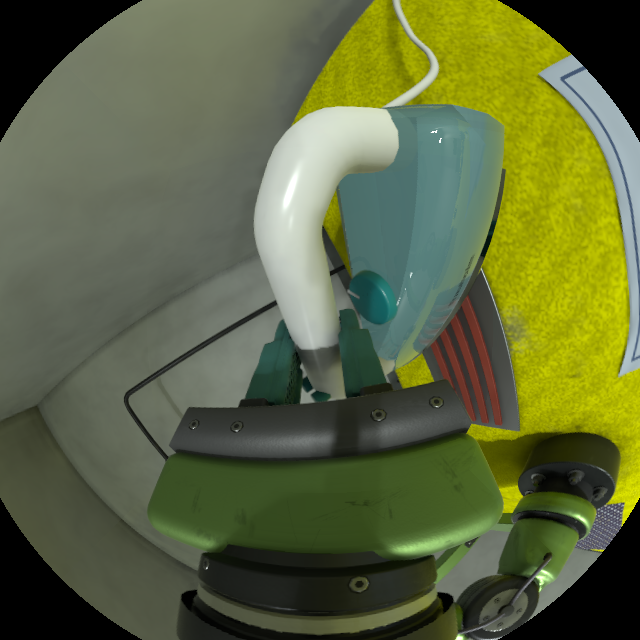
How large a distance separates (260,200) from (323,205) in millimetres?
24

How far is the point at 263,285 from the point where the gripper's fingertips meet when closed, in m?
1.213

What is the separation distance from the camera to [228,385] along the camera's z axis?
1.172 m

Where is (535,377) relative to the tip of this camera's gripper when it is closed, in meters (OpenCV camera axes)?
(0.243, 0.057, 0.004)

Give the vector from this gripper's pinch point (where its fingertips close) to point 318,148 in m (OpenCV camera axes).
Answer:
(0.000, -0.068, -0.092)

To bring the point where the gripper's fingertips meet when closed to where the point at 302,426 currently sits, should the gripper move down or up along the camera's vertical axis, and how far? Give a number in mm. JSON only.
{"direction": "down", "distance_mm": 23}

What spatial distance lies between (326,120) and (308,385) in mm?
166

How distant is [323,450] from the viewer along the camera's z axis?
0.163 ft

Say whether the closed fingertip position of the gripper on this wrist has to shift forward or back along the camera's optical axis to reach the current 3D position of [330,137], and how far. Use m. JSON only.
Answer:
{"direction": "back", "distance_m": 0.093}

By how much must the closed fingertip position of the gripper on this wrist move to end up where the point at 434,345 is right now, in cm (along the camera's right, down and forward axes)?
(15.5, 2.7, 11.7)

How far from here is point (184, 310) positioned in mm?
1092

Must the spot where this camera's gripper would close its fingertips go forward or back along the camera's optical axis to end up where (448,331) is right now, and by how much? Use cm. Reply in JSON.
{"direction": "forward", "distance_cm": 9.2}

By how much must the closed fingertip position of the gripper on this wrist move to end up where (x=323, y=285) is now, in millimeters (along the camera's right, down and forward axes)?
(2, -23, -56)

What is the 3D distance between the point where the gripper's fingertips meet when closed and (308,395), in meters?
1.315

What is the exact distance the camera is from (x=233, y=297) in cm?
121.8

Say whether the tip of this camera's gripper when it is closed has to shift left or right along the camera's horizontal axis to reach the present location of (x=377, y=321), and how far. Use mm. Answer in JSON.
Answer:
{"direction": "right", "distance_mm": 41}

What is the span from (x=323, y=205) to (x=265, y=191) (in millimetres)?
23

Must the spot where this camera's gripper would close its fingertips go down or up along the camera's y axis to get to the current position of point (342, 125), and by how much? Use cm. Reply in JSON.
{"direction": "up", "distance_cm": 8.1}

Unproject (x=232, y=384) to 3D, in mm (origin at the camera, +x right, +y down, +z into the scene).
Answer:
(-511, 377, 1183)

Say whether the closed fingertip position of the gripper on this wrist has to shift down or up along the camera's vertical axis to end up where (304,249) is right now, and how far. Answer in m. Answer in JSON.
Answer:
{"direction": "up", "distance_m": 0.035}
